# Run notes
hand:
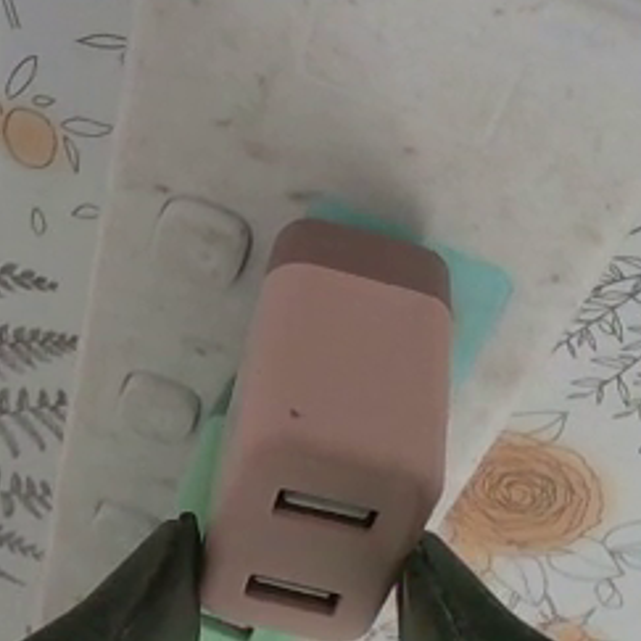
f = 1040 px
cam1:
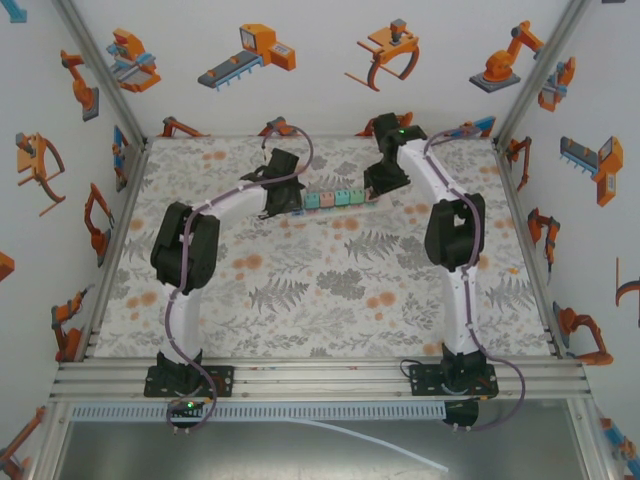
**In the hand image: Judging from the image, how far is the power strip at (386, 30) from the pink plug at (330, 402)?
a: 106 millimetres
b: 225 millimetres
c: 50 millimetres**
c: 50 millimetres

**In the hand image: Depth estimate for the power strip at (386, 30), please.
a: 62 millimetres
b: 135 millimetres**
b: 135 millimetres

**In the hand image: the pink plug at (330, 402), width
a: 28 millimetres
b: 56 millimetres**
a: 28 millimetres

